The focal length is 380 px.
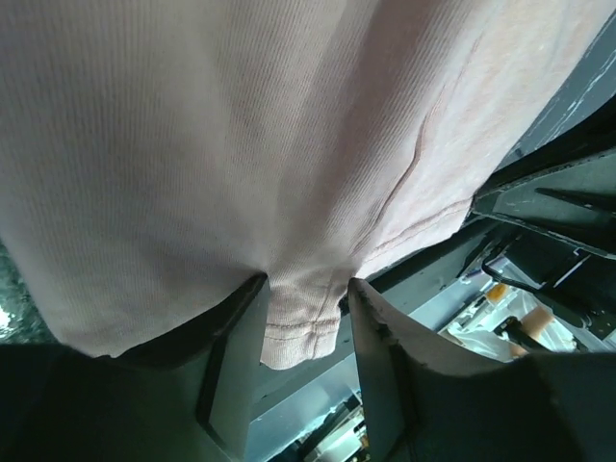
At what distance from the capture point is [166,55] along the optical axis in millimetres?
61

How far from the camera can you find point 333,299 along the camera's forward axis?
15.3cm

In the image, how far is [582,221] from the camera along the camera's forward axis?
21.3 centimetres

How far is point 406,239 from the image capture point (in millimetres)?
205

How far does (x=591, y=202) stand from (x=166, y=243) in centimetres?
22.4

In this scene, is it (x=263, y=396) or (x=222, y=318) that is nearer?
(x=222, y=318)

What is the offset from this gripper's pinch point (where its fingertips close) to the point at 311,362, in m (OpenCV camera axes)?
(0.003, 0.084, 0.154)

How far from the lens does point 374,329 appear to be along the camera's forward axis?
89 mm

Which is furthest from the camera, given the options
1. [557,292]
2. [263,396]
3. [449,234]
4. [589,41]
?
[557,292]

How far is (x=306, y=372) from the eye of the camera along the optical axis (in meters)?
0.322

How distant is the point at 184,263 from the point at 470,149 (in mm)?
135

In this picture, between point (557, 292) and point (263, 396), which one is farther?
point (557, 292)

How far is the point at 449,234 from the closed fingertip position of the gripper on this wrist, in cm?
13.5

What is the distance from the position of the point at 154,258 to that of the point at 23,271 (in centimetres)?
2.7

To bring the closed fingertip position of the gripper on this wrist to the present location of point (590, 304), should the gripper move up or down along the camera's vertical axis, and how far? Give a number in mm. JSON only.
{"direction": "down", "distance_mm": 54}

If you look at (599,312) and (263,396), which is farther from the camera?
(599,312)

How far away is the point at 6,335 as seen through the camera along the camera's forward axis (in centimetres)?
9.0

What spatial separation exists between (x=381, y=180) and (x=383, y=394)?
2.32 inches

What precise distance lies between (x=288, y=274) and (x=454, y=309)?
0.731 m

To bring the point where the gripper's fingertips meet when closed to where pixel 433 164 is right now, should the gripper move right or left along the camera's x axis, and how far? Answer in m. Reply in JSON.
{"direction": "right", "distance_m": 0.054}

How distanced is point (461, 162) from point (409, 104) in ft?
0.321

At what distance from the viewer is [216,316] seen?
9.7cm

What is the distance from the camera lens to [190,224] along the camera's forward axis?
0.306 ft

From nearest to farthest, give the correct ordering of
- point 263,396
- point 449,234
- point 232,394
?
point 232,394 < point 449,234 < point 263,396

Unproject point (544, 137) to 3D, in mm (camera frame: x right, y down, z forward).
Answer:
(167, -69, 264)

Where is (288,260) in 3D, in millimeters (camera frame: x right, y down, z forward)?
(-7, 9, 130)

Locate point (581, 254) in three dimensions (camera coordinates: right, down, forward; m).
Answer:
(0.302, 0.022, 0.411)
